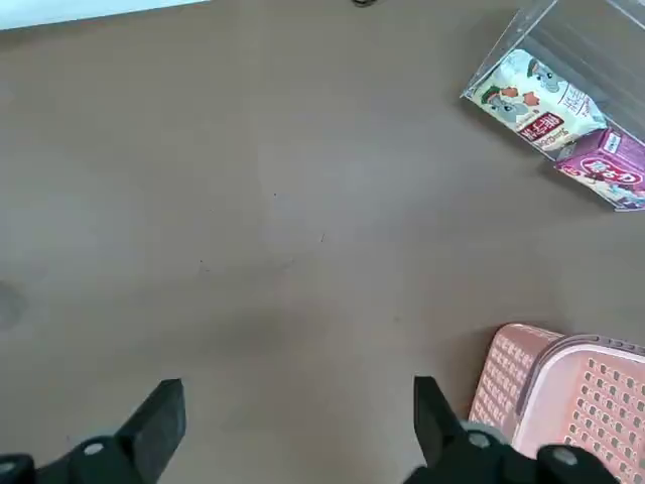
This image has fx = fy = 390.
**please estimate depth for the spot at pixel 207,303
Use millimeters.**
roughly 619 millimeters

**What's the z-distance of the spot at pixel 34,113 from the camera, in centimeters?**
roughly 59.2 centimeters

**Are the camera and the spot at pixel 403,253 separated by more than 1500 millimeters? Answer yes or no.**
no

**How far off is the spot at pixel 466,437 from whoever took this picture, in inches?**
roughly 3.9 inches

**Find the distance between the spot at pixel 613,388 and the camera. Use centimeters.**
roughly 57.2 centimeters

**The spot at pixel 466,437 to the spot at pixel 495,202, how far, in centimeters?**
roughly 58.1 centimeters

